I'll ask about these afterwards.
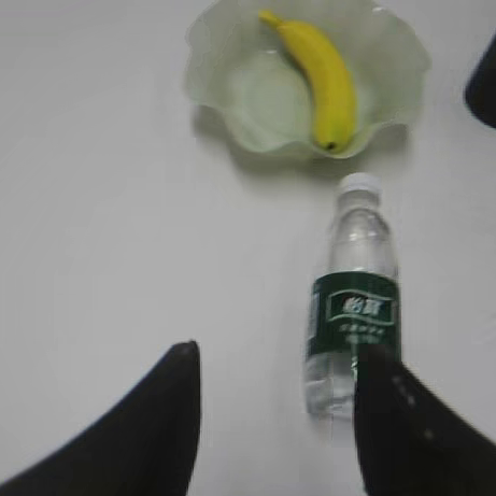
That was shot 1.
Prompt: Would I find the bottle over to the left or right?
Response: right

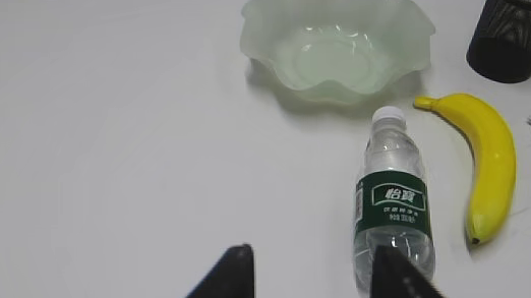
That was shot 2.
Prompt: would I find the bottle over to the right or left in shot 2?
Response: right

